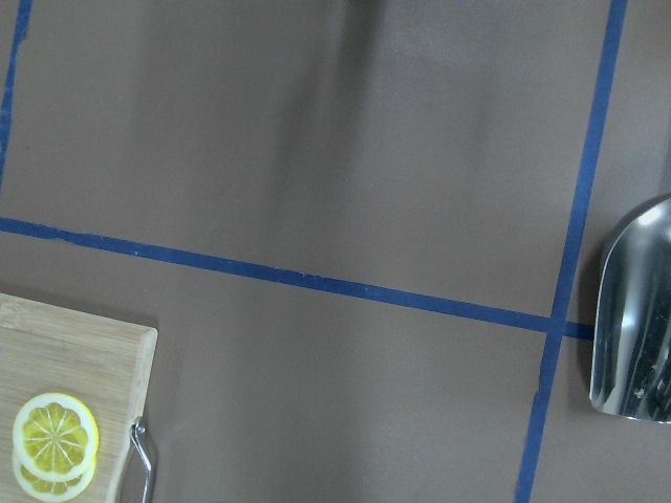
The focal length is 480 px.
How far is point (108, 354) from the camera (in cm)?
32.5
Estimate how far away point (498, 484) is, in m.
0.322
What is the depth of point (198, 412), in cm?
33.8
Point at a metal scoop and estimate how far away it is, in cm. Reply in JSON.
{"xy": [633, 326], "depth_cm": 29.4}
